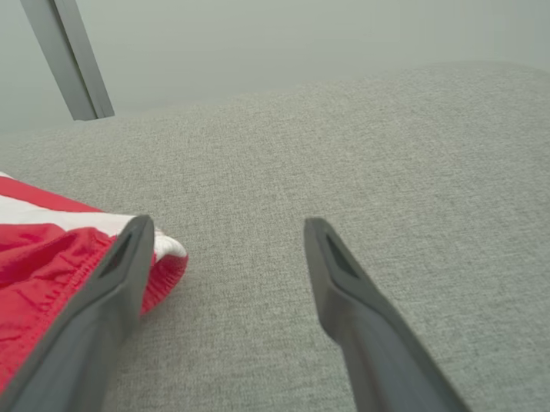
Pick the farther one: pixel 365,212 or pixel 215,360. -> pixel 365,212
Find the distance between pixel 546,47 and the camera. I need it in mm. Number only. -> 722
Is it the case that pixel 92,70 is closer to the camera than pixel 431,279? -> No
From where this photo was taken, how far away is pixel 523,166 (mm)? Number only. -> 241
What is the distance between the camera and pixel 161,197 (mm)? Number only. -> 226
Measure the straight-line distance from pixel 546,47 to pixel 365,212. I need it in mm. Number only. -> 723
